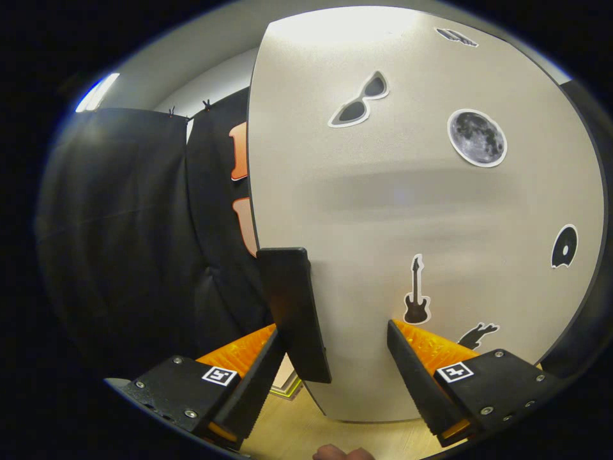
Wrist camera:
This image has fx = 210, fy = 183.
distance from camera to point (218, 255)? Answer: 95.8 cm.
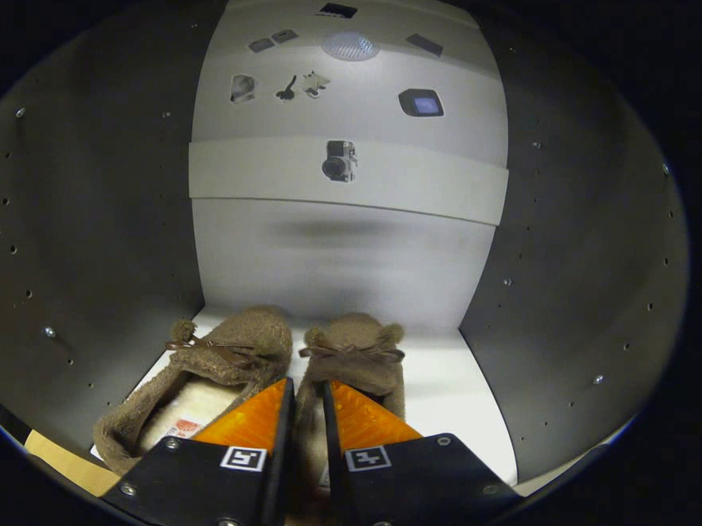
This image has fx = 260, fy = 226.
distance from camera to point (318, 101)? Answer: 22.2 cm.
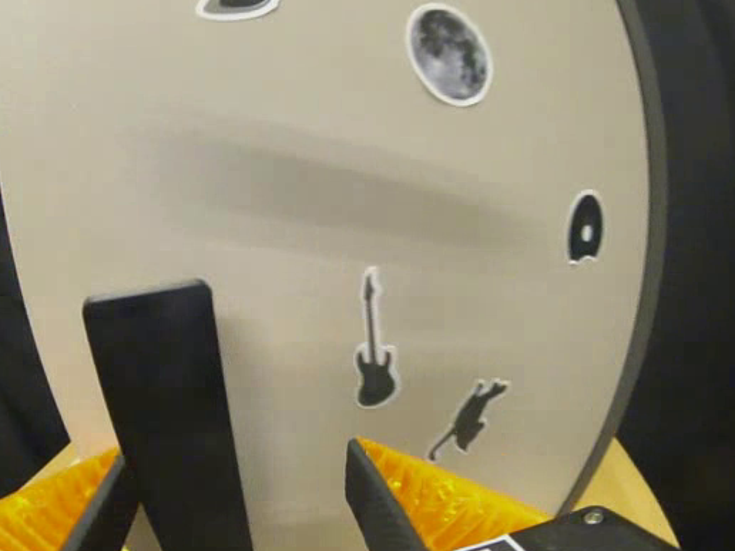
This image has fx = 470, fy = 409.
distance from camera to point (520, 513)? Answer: 10.4 cm.
